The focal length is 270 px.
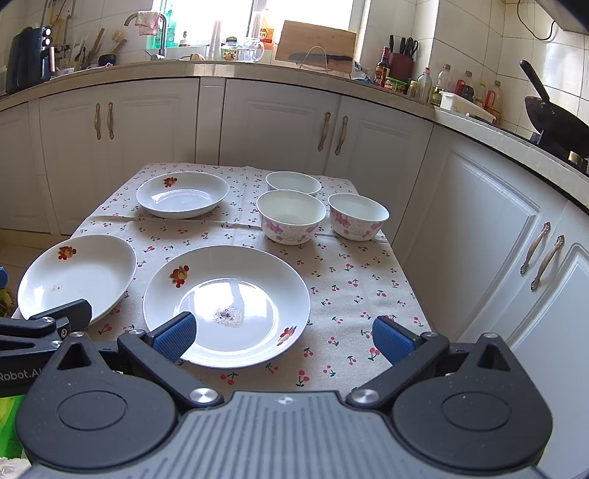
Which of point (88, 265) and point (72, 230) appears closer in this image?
point (88, 265)

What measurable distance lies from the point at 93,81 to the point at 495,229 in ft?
4.365

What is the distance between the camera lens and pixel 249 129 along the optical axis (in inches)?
33.40

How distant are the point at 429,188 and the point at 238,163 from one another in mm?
701

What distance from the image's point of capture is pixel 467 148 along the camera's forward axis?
2.183ft

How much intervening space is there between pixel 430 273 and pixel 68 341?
0.988m

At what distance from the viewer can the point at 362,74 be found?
1059 millimetres

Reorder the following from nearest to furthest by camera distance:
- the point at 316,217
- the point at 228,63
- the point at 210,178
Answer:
the point at 316,217, the point at 210,178, the point at 228,63

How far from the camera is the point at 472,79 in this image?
0.858m

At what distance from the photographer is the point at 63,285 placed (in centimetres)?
28.1

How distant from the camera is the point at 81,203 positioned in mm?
942

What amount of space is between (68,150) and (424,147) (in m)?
1.412

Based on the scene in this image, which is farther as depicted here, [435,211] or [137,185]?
[435,211]

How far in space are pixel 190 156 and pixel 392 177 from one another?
75.0cm

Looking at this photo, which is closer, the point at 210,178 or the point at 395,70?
the point at 210,178

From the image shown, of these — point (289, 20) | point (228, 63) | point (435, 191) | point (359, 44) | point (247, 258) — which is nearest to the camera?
point (247, 258)

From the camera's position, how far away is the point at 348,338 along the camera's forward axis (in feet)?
0.971

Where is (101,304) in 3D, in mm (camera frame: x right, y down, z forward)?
(-222, 63, 275)

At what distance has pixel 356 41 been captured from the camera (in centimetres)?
104.6

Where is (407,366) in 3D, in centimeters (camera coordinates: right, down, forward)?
(3.4, 3.2, 6.7)

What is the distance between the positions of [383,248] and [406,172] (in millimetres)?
652

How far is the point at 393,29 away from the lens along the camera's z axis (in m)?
0.970

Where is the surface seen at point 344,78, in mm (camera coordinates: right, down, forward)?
(185, -539, 713)
